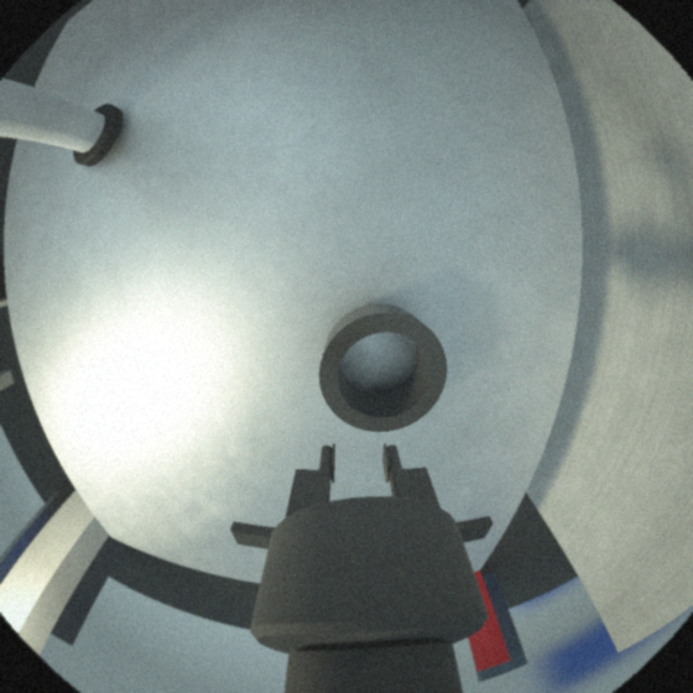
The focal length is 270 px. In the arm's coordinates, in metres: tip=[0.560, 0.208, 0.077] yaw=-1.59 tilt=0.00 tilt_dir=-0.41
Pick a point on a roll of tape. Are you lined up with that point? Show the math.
Roll of tape: at (396, 400)
Where the gripper would land: (353, 377)
Offset right in the picture ≈ 0.039 m
Offset up in the picture ≈ -0.013 m
Picture right, in the arm's axes = (cos(yaw), sin(yaw)) = (cos(-1.59), sin(-1.59)) = (-0.019, -1.000)
Picture up, in the arm's axes = (-sin(yaw), cos(yaw)) = (1.000, -0.019)
Move = offset right × picture right + offset up × picture up = 0.039 × (-0.019, -1.000) + (-0.013) × (1.000, -0.019) = (-0.014, -0.039) m
New position = tip + move = (0.560, 0.208) + (-0.014, -0.039) = (0.546, 0.169) m
Length of the move = √((-0.014)² + (-0.039)²) = 0.041 m
Lined up (within 0.02 m)? 0.041 ≥ 0.02, so no
